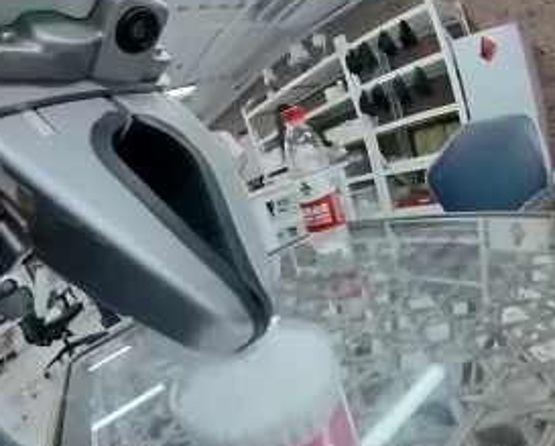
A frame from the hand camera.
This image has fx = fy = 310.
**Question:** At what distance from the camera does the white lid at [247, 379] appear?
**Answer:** The depth is 8.4 cm.

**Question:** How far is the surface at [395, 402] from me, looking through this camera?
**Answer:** Approximately 15.1 cm.

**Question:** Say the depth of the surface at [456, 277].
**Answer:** The surface at [456, 277] sits about 28.4 cm away.

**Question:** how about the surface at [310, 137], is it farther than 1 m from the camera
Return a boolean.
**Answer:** false

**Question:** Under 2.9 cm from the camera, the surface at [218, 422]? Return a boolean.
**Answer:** false

